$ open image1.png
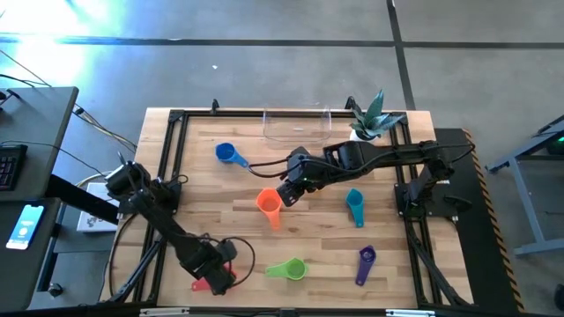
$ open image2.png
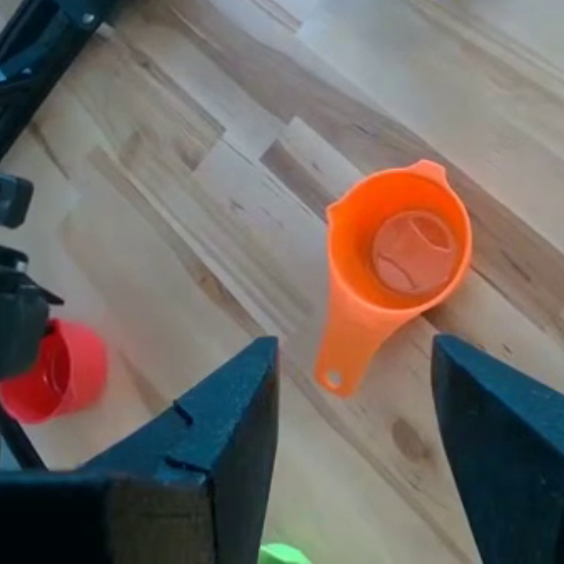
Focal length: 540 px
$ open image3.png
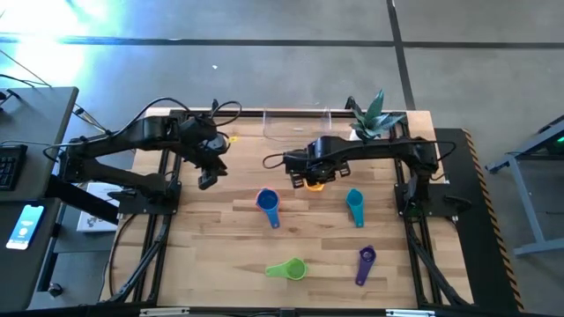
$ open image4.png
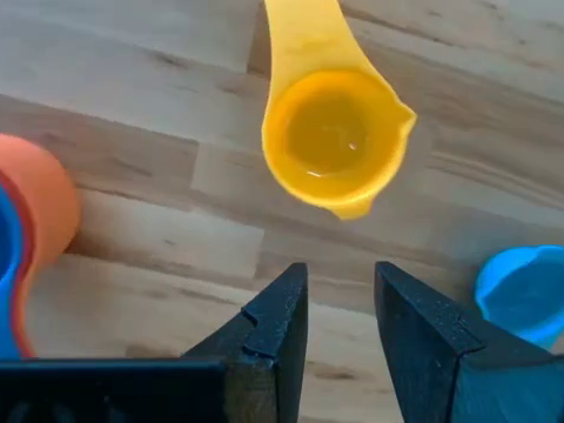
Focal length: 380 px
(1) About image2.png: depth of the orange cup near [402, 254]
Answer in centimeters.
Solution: 36.6 cm
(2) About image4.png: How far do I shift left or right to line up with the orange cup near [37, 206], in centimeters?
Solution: 14.0 cm to the left
